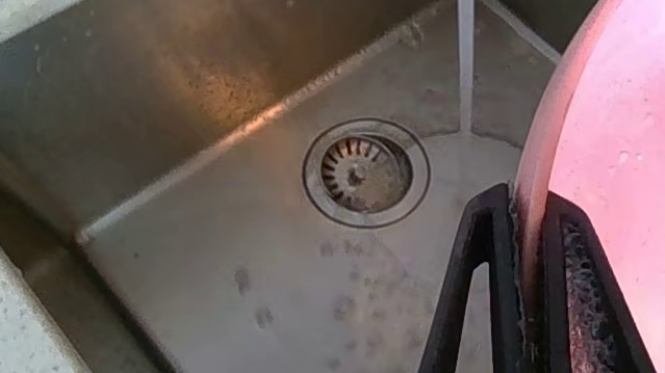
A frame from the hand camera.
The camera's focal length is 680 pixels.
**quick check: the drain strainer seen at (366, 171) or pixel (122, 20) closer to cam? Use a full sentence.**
For the drain strainer seen at (366, 171) versus pixel (122, 20), closer to the camera is pixel (122, 20).

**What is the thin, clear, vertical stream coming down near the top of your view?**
Running water

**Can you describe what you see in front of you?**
I see my black gripper fingers holding the edge of a pink object over a metal sink, with a stream of water running down into it.

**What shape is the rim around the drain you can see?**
The rim around the drain is round.

